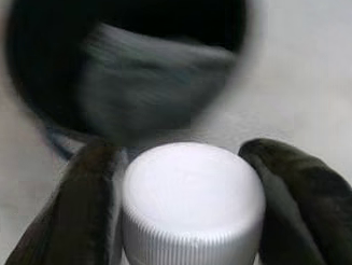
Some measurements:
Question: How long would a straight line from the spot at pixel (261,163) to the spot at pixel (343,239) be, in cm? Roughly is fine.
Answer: 3

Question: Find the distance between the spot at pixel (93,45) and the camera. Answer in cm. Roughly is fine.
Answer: 67

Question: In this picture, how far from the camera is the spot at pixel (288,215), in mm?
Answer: 76

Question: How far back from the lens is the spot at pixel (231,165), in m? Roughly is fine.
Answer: 0.09

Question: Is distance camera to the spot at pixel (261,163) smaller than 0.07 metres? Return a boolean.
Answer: false

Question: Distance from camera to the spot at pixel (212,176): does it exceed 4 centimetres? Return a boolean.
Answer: true

